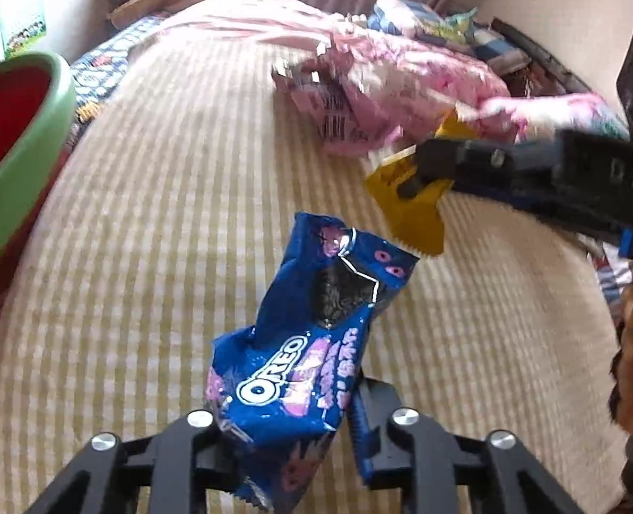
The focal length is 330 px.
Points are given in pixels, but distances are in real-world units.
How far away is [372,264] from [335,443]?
80 millimetres

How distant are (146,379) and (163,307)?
3.5 cm

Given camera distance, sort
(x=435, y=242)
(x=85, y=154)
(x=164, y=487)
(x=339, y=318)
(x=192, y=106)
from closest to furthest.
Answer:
(x=164, y=487) → (x=339, y=318) → (x=435, y=242) → (x=85, y=154) → (x=192, y=106)

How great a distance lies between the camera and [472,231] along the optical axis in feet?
0.792

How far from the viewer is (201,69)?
0.869 feet

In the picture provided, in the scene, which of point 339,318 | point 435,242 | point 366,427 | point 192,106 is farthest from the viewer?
point 192,106

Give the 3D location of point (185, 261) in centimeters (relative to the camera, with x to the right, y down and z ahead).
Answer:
(-6.6, 0.2, 15.5)

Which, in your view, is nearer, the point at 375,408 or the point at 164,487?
the point at 164,487

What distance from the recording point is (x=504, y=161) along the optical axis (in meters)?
0.101

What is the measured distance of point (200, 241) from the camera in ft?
0.540

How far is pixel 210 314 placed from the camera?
145 mm

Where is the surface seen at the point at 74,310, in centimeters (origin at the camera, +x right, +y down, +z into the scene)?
(-11.5, 2.4, 12.3)

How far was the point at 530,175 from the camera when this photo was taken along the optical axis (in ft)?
0.308

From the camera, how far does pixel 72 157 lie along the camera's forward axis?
16.8 cm

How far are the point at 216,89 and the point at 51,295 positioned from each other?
211mm

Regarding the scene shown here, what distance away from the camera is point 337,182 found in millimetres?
222

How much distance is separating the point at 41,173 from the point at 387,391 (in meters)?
0.187

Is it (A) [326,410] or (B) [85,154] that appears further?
(B) [85,154]

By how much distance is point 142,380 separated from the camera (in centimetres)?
11.9

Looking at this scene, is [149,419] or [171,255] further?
[171,255]

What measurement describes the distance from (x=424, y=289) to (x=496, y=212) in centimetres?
14.3

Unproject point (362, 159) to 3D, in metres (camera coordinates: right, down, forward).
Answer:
(0.036, -0.076, 0.246)

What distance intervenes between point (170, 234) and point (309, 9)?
1.376 m
